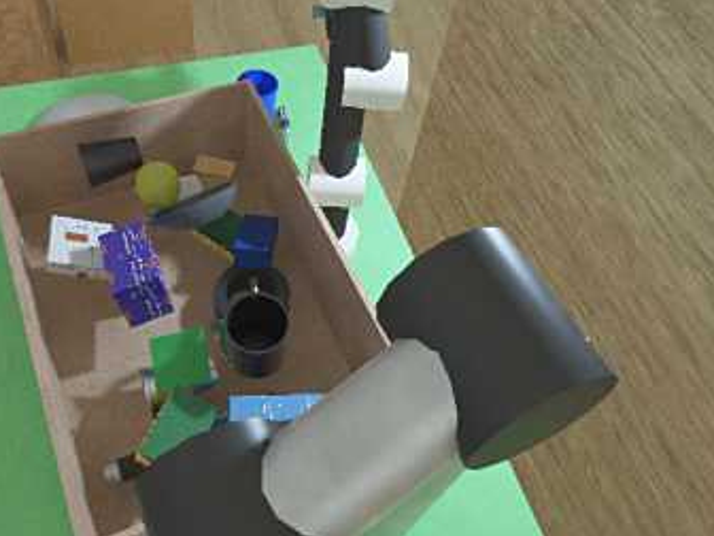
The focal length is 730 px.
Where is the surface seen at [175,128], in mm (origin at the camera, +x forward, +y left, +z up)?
(1120, 283, 217)

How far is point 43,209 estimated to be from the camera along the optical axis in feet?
3.701

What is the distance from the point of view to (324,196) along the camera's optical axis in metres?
1.027

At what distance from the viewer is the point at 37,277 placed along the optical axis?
41.69 inches

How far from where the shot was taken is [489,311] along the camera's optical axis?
0.403 metres

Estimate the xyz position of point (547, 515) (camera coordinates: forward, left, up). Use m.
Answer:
(1.568, -0.393, -0.516)

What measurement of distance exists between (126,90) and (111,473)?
737mm

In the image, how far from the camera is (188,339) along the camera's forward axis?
930mm

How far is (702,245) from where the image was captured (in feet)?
3.315

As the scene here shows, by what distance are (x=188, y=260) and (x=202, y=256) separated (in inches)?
0.94

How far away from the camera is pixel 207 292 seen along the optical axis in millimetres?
1084

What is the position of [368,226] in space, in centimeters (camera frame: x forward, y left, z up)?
(120.1, -1.7, 6.8)

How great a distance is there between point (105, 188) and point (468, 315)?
89.5 cm

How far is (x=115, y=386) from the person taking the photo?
97.8 cm

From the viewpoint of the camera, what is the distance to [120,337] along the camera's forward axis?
1022 millimetres
